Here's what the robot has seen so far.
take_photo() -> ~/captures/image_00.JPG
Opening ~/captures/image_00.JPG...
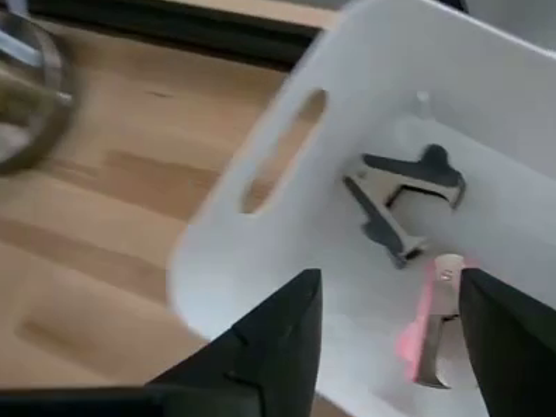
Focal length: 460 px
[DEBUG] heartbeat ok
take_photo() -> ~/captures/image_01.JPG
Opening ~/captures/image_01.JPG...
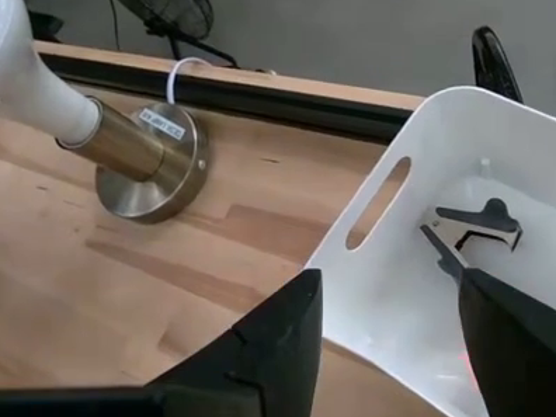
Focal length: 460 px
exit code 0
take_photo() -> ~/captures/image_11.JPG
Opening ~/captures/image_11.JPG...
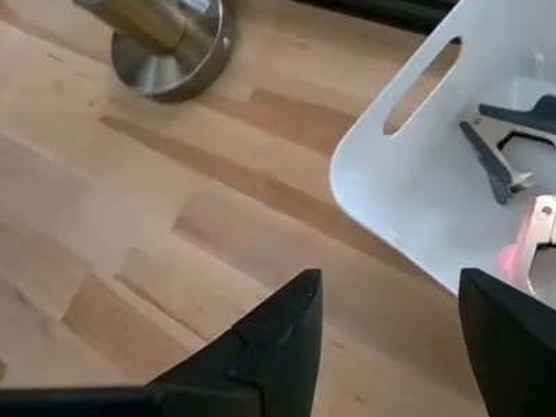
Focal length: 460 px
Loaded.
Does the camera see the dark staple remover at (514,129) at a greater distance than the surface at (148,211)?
No.
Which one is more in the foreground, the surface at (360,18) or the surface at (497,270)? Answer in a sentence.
It's the surface at (497,270).
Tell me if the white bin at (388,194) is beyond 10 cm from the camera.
Yes.
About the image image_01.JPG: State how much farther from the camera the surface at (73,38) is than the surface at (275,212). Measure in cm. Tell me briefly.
Around 179.2 cm, I think.
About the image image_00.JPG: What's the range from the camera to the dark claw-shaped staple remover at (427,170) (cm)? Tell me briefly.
Approximately 18.9 cm.
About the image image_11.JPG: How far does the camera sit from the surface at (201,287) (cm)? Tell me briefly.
Depth: 29.8 cm.
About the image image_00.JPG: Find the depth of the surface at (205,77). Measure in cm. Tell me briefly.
Roughly 27.6 cm from the viewpoint.
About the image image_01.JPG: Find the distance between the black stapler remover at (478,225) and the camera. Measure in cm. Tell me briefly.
23.6 cm.
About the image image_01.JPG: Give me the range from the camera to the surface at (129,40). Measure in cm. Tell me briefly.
Looks like 194.7 cm.
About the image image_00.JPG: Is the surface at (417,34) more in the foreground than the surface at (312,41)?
Yes.
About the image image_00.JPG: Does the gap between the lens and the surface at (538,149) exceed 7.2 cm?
Yes.
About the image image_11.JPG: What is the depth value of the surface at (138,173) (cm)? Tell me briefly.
Around 34.7 cm.
